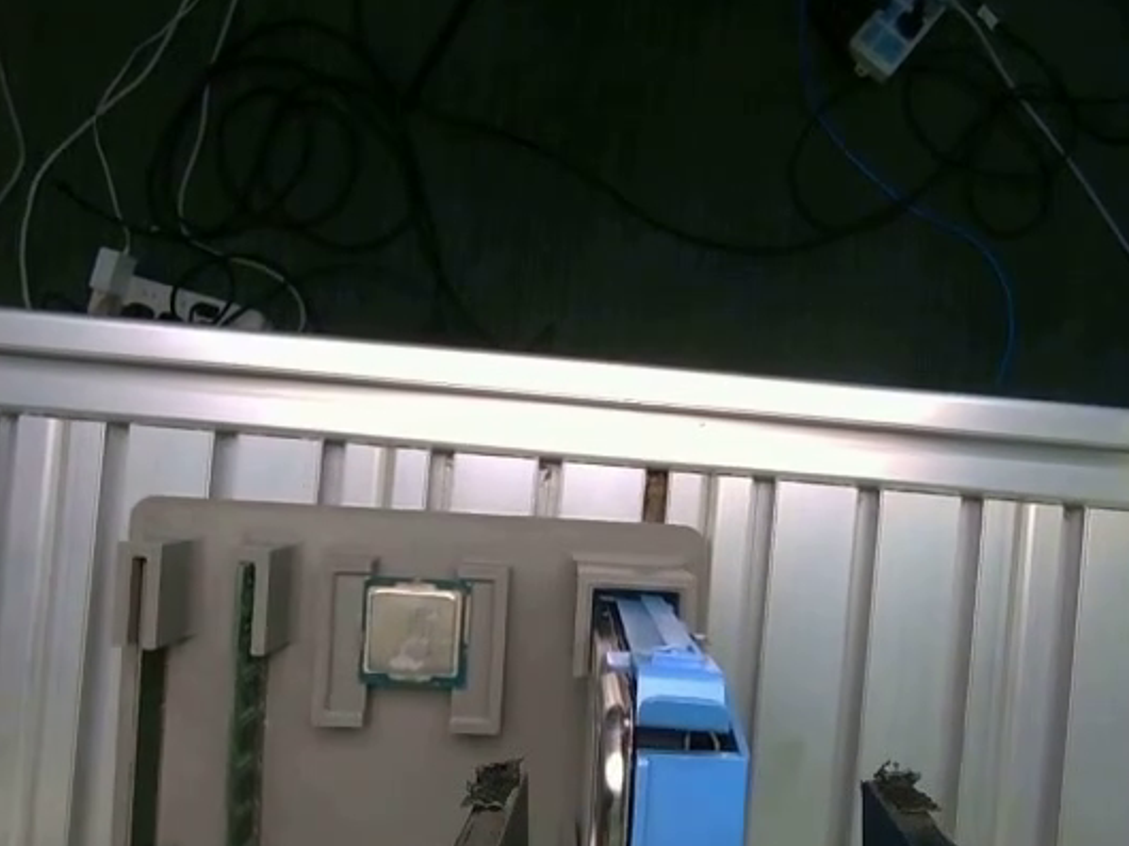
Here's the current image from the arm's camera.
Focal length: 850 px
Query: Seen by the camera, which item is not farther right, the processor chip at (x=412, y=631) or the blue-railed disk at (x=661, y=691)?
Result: the processor chip
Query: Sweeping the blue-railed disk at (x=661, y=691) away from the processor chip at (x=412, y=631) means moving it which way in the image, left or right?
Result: right
